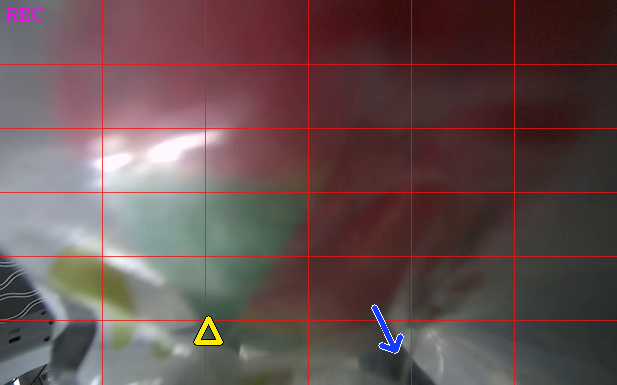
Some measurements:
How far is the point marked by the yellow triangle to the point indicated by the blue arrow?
around 8.3 cm
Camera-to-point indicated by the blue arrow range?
around 8.9 cm
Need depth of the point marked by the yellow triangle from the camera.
around 10.1 cm
